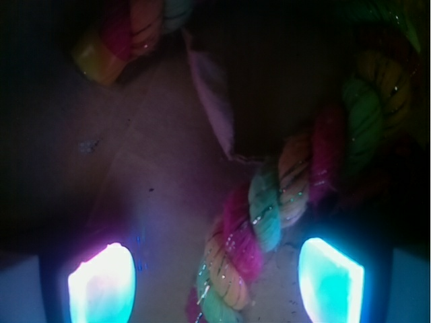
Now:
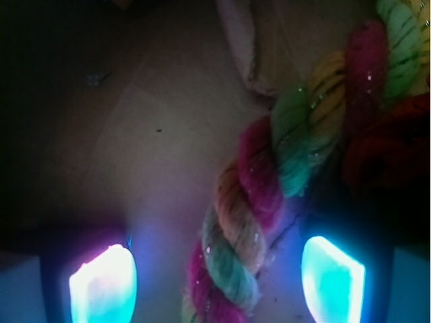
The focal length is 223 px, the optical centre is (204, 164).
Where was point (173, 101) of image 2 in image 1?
[162, 162]
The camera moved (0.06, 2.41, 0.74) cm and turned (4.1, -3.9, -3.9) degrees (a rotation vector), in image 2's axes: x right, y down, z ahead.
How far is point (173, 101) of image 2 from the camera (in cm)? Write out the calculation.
Same point in image 1: (162, 162)
Lens distortion: small
Corrected for the turn = (162, 162) rotated by (-4.1, 3.9, 3.9) degrees = (177, 176)
Parallax in y = 176 − 101 = 75 px
Pixels from centre = 176 − 164 = 12 px
Depth = (focal length × move down − pixels from centre × move ahead) / parallax = (223 × 2.41 − 12 × 0.74) / 75 = (537.43 − 8.88) / 75 = 528.55 / 75 = 7.0 cm
